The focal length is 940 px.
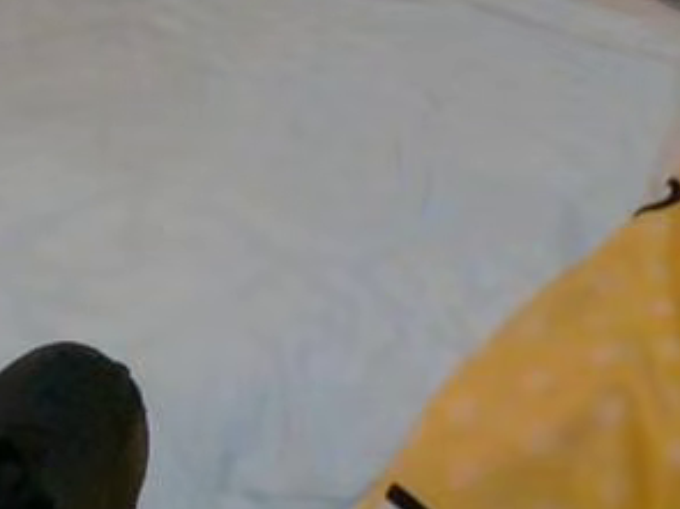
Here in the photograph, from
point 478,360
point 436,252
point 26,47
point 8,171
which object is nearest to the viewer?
point 478,360

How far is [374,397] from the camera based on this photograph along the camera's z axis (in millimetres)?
358

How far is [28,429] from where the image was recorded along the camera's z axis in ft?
0.265

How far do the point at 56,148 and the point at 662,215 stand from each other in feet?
1.139

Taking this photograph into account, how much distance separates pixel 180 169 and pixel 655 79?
0.280 metres

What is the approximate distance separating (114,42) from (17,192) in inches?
8.44

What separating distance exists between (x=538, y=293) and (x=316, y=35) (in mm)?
352

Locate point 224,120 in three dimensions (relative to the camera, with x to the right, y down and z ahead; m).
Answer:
(-0.069, -0.078, 0.568)

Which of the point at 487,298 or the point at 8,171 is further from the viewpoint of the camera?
the point at 8,171

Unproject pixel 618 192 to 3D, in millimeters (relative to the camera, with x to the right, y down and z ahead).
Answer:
(135, -30, 452)

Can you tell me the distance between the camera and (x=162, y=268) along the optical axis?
0.445 metres

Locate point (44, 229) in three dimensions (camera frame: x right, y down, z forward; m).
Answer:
(-0.150, -0.012, 0.485)

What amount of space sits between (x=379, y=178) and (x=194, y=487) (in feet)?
0.679

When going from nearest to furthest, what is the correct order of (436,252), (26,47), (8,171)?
1. (436,252)
2. (8,171)
3. (26,47)

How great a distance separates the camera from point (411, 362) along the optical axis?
1.208ft

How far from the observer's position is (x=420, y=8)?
0.695m

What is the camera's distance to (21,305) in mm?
434

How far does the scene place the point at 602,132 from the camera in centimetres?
50.5

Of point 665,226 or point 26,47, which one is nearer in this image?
point 665,226

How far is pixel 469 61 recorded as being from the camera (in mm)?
606

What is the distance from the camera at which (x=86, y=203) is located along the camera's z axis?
503mm

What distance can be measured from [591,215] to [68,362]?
0.372 m

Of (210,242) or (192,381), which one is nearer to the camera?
(192,381)
